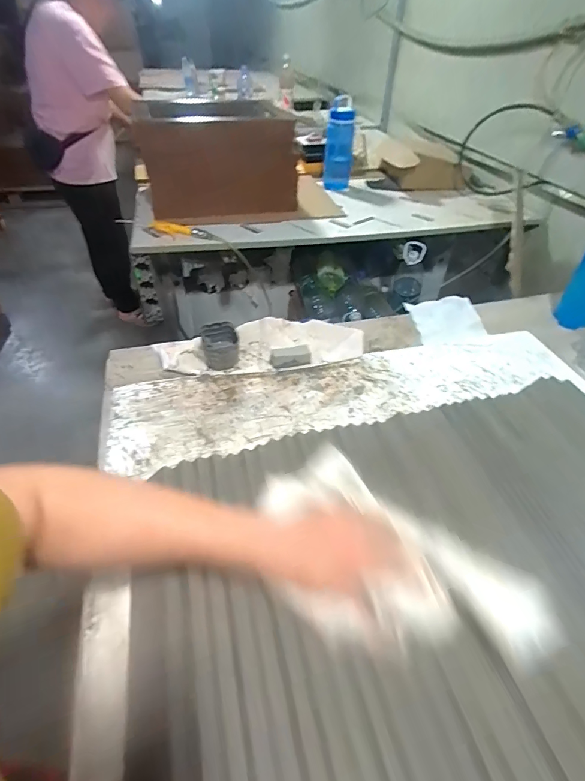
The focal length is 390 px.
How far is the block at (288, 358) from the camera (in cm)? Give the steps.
Endpoints: (269, 360), (311, 354)
True span ≈ 7.6 cm
Span in the image = √((311 − 269)² + (360 − 354)²) = 42 px
Depth = focal length × true span ÷ span in the image = 390 × 7.6 ÷ 42 = 70.6 cm
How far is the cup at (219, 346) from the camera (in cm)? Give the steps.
Endpoints: (219, 322), (219, 371)
True span ≈ 8.7 cm
Span in the image = 371 − 322 = 49 px
Depth = focal length × true span ÷ span in the image = 390 × 8.7 ÷ 49 = 69.2 cm
